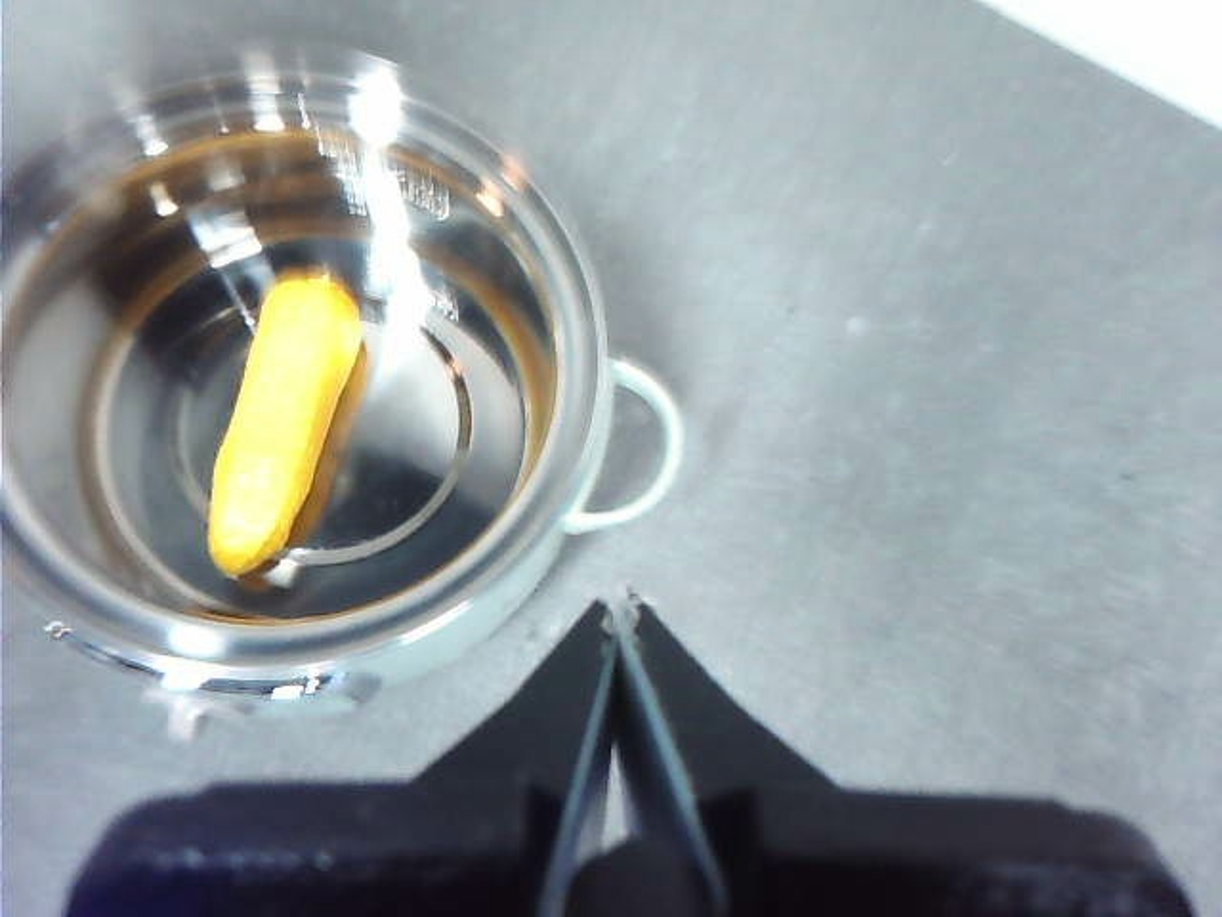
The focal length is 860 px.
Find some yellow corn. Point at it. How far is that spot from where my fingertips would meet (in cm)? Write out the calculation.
Where the fingertips would meet: at (633, 662), depth ≈ 12.3 cm
Yellow corn: at (285, 421), depth ≈ 35.4 cm
Ahead = object depth - fingertip depth = 35.4 - 12.3 = 23.1 cm
Right of the fingertips ≈ -14.1 cm
Down from the fingertips ≈ -4.4 cm
Total distance = sqrt(ahead^2 + right^2 + down^2) = sqrt(23.1^2 + (-14.1)^2 + (-4.4)^2) = 27.4 cm
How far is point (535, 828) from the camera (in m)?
0.063
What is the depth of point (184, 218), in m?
0.373
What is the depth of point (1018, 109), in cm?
57.8
